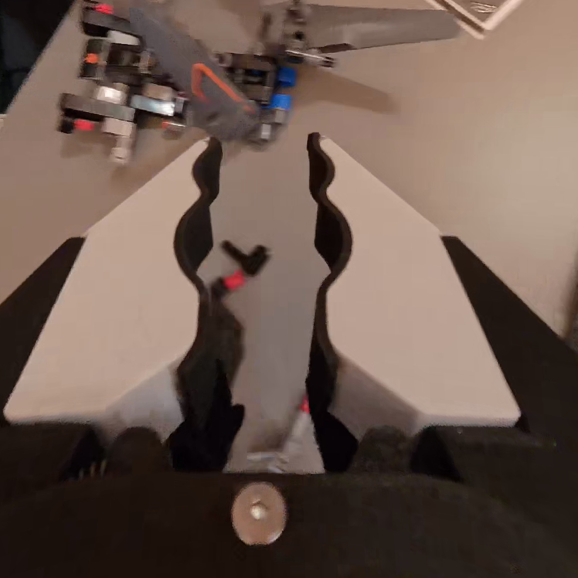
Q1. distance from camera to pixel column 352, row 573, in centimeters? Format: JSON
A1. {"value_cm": 5.3}

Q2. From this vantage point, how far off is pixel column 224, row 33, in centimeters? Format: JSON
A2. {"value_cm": 24.4}

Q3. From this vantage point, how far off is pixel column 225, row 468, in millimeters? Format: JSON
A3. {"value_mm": 239}

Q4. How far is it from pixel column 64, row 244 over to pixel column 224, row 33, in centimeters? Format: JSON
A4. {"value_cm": 20.8}

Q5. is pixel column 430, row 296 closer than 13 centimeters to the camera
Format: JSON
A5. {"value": true}

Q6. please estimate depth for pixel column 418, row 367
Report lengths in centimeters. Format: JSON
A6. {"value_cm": 7.4}

